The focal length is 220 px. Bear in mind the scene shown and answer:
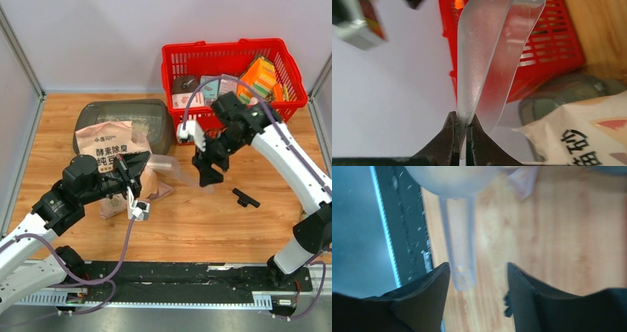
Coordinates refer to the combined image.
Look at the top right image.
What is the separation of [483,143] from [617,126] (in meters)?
0.190

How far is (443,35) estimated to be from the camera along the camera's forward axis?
728mm

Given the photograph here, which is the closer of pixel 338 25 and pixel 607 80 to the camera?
pixel 338 25

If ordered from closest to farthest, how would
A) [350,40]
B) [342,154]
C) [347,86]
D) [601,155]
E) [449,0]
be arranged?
[350,40] < [601,155] < [342,154] < [347,86] < [449,0]

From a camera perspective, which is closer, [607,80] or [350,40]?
[350,40]

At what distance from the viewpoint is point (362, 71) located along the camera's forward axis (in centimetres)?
65.6

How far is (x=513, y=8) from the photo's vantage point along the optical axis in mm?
141

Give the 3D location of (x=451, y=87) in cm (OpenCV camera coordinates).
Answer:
(-9.2, 1.4, 70.1)

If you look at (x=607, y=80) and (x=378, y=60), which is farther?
(x=378, y=60)

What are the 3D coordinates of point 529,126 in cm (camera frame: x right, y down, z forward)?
(5.9, 5.3, 26.2)

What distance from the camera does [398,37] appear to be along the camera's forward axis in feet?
2.318

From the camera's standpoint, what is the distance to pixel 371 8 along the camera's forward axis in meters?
0.166

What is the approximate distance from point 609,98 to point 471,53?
0.177 meters

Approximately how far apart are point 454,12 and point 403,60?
0.238 metres

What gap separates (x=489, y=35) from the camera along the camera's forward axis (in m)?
0.126

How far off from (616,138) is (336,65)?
2.377 feet

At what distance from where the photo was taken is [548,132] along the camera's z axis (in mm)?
252

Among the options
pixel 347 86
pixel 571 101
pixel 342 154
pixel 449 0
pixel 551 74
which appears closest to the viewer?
pixel 571 101

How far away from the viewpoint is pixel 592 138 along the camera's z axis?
0.241 metres

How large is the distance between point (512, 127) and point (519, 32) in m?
0.585

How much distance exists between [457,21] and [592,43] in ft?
1.450

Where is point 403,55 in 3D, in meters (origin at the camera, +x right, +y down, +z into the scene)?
(-0.249, -0.091, 0.695)

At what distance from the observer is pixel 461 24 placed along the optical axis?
0.439 feet
